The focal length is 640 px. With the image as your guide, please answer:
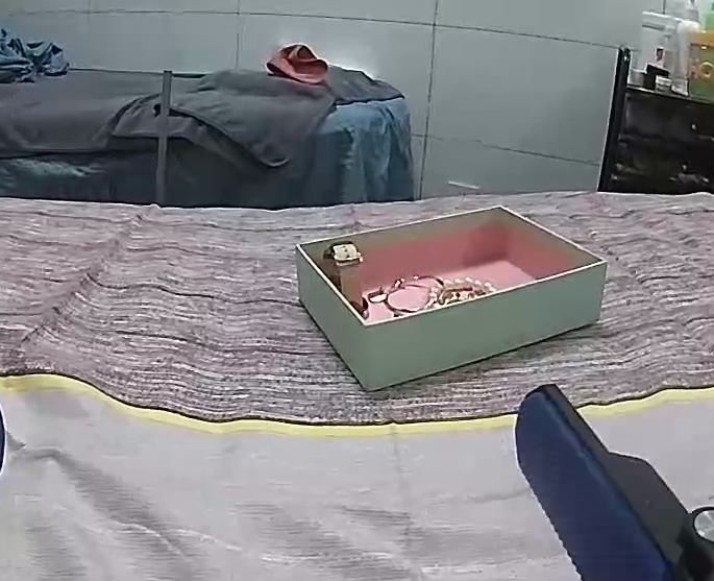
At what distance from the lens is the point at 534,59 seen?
4.908ft

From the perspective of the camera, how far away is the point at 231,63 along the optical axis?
177.9 centimetres

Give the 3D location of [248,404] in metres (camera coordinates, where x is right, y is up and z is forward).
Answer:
(-0.065, -0.070, 0.386)

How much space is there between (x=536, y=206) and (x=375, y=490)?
481 millimetres

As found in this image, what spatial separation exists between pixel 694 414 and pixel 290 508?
24.8 cm

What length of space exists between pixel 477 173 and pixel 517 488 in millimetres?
1424

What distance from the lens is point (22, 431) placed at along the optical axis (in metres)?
0.318

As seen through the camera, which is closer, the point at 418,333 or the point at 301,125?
the point at 418,333

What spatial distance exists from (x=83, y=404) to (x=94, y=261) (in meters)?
0.232

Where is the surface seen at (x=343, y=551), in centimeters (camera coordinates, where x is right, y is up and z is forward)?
(-0.3, -11.6, 27.0)

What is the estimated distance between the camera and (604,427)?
1.171 feet

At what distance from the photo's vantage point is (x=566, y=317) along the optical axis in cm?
45.3

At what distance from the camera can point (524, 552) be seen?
27.0 cm

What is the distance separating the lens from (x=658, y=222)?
64.8 cm

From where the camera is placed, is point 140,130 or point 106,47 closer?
point 140,130

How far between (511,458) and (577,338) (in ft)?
0.498

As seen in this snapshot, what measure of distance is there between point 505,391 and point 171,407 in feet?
0.679

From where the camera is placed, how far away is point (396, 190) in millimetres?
1396

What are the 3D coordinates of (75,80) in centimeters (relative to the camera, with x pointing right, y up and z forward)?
(-76.2, 56.5, 156.0)

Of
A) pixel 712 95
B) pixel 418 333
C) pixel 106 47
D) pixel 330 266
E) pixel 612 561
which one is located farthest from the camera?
pixel 106 47

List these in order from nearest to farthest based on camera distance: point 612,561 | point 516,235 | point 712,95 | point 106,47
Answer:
point 612,561, point 516,235, point 712,95, point 106,47

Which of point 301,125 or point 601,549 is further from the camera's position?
point 301,125

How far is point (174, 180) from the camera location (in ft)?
3.568
